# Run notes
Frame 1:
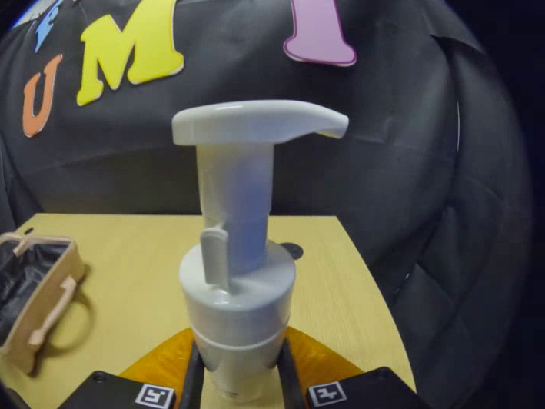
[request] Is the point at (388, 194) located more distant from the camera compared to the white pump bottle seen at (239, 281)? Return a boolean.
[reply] True
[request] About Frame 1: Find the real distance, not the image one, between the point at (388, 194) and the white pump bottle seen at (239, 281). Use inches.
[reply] 23.3 in
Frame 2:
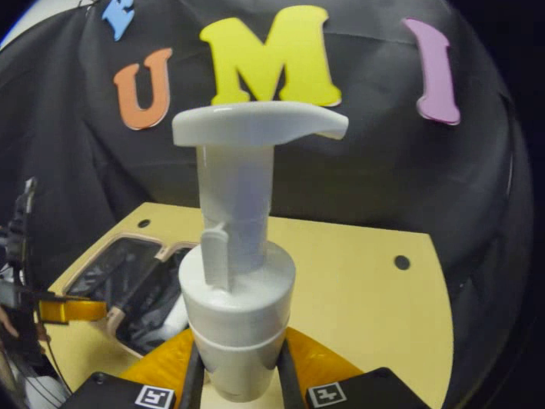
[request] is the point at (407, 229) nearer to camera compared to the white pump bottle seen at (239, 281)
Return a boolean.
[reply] False
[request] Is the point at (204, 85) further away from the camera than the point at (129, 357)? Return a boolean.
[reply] True
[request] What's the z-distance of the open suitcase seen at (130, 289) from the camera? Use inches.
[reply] 18.5 in
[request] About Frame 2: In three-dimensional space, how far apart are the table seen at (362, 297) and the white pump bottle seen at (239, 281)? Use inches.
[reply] 18.6 in
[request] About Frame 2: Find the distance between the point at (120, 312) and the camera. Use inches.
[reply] 16.0 in
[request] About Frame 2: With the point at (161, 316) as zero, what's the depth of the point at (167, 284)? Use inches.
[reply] 3.3 in
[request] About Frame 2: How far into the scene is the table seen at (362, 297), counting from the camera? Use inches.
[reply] 18.2 in
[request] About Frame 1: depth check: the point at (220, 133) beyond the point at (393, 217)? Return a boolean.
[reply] False
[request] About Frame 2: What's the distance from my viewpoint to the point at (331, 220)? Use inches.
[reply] 28.9 in
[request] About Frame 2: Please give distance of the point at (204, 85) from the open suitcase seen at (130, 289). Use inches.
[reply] 26.6 in
